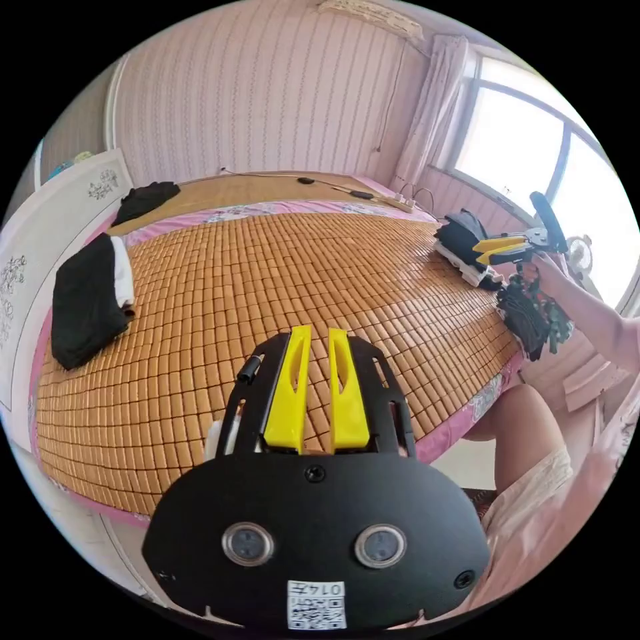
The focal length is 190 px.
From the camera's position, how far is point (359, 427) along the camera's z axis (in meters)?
0.065

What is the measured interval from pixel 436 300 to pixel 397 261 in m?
0.213

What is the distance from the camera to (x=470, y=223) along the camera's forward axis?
621 mm

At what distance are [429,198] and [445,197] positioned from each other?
22.5 centimetres

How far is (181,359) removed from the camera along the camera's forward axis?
1.010ft

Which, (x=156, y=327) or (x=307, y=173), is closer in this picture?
(x=156, y=327)

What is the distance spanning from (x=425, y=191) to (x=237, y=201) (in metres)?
2.073

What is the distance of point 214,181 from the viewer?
3.751 feet

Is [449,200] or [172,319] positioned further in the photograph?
[449,200]

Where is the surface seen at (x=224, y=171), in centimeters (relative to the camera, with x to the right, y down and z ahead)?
(-95.6, -149.6, 128.0)

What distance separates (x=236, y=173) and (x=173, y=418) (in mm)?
2067

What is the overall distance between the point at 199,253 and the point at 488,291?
122.4 centimetres

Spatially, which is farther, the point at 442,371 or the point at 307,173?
the point at 307,173

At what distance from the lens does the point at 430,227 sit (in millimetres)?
1029

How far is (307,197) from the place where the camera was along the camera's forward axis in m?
0.975

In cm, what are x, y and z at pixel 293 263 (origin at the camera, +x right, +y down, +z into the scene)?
(-9.2, -19.1, 54.3)

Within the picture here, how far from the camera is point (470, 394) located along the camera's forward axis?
14.15 inches

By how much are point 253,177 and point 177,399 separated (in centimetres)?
175.6

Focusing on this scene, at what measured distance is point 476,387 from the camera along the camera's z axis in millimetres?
374

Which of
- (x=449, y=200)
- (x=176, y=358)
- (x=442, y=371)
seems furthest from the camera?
(x=449, y=200)

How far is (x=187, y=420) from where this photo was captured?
0.249m

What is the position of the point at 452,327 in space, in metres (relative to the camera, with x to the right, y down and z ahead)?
(0.388, 0.002, 0.487)

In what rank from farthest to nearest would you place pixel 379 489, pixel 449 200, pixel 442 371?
1. pixel 449 200
2. pixel 442 371
3. pixel 379 489
